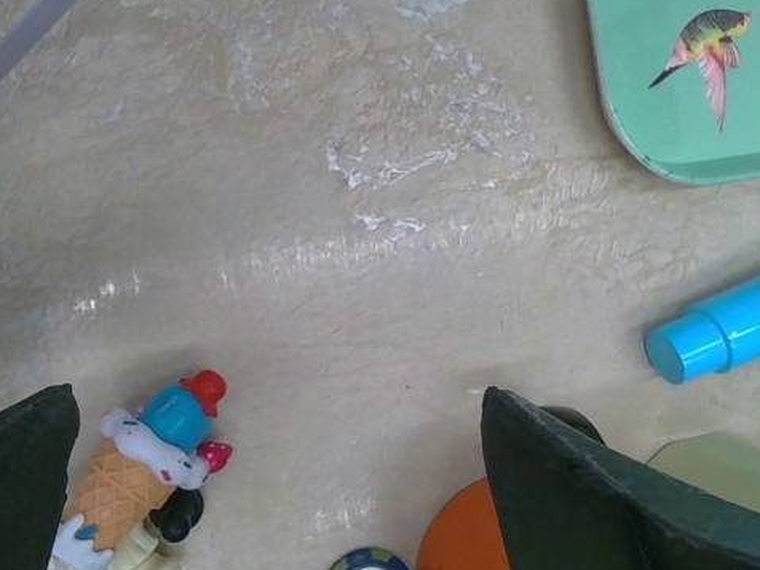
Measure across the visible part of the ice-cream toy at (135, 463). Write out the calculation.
Actual size ≈ 3.4 cm
Edge pixels: (100, 423), (166, 497)
Apparent size = sqrt((166 - 100)^2 + (497 - 423)^2) = 99 px
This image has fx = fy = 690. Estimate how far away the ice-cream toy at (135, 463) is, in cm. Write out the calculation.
Depth = focal length * actual size / apparent size = 690 * 3.4 / 99 = 23.7 cm
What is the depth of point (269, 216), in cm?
27.5
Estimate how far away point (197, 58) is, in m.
0.269
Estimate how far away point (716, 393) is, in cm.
30.9
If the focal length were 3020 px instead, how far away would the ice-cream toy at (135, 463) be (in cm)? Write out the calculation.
Depth = focal length * actual size / apparent size = 3020 * 3.4 / 99 = 103.7 cm
